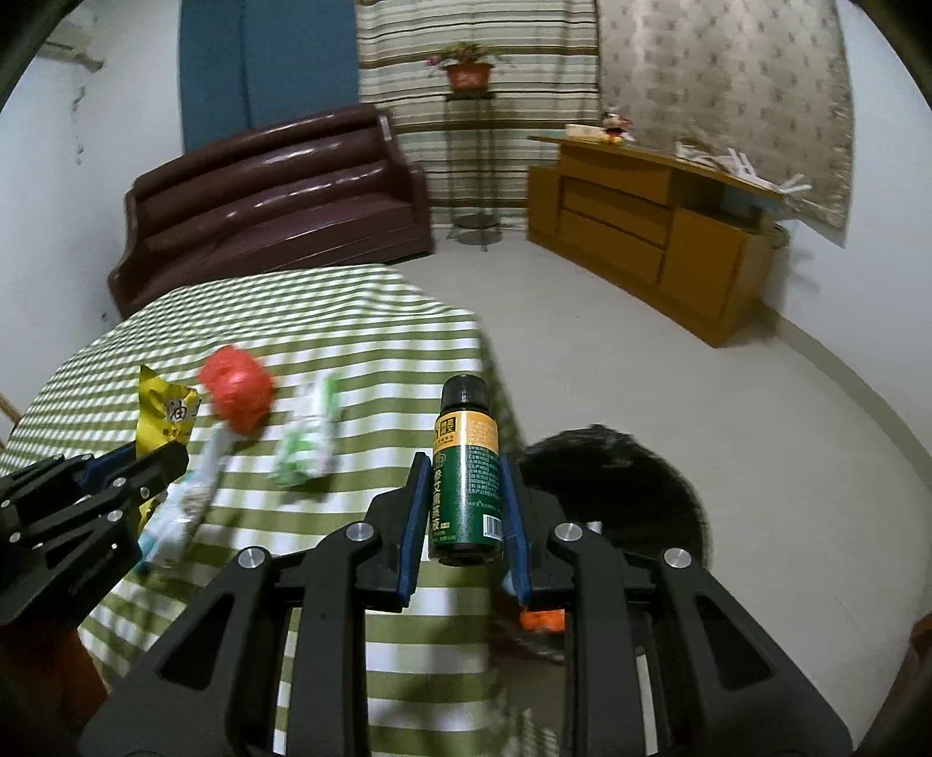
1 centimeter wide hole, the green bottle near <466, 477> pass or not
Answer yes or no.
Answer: No.
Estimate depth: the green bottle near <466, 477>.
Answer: Roughly 11 centimeters.
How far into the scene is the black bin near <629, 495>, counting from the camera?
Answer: Roughly 33 centimeters.
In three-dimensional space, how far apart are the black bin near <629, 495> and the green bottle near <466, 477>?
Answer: Roughly 30 centimeters.
